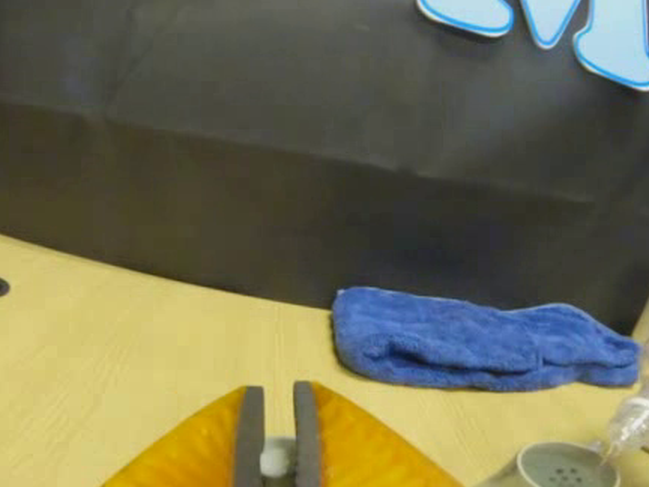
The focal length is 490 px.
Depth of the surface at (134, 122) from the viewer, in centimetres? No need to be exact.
49
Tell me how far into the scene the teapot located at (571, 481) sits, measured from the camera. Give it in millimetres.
217
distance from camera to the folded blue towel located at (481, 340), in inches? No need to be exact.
19
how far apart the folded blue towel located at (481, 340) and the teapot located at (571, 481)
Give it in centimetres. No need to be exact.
27
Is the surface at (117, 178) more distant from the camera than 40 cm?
yes
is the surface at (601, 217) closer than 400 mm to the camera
no
